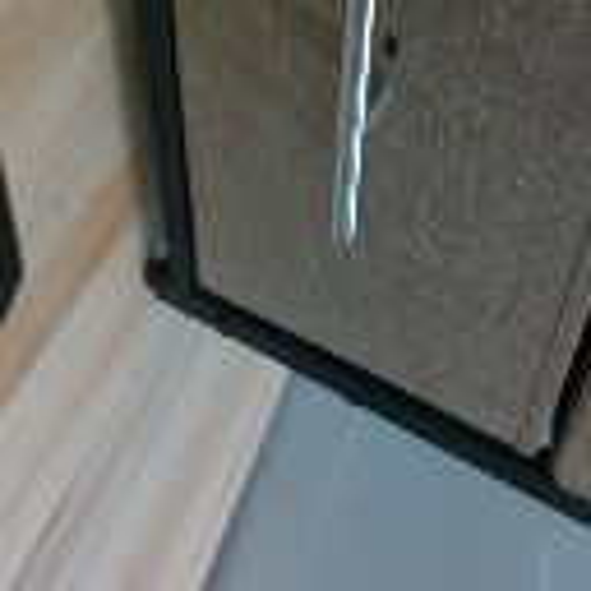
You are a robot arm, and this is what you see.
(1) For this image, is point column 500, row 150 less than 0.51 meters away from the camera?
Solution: yes
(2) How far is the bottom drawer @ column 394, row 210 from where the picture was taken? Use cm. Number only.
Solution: 24.5
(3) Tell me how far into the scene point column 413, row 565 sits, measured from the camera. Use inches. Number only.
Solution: 24.3
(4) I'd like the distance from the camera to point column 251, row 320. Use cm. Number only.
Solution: 31.7
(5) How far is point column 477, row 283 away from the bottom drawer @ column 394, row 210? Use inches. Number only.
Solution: 1.7
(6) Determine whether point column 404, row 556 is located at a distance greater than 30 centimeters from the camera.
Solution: yes
